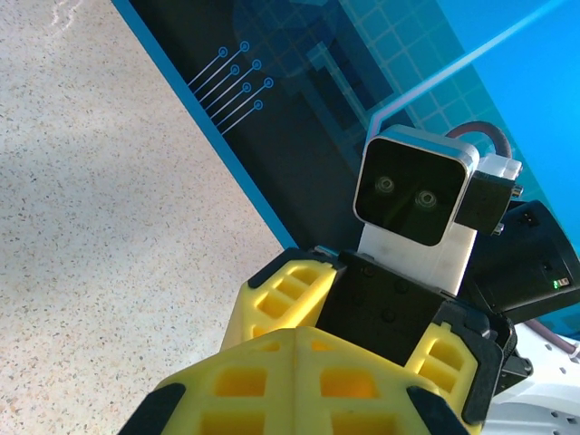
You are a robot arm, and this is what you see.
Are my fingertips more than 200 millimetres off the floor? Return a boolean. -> True.
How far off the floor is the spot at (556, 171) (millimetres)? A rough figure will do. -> 437
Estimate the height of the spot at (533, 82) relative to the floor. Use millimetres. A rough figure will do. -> 463
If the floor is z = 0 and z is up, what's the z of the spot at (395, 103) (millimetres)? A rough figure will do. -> 289
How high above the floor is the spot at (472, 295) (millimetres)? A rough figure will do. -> 299
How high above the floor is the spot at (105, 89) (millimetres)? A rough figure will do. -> 0
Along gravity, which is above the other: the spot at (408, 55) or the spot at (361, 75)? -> spot at (408, 55)
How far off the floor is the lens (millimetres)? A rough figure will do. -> 331
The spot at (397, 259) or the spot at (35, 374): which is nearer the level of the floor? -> spot at (35, 374)
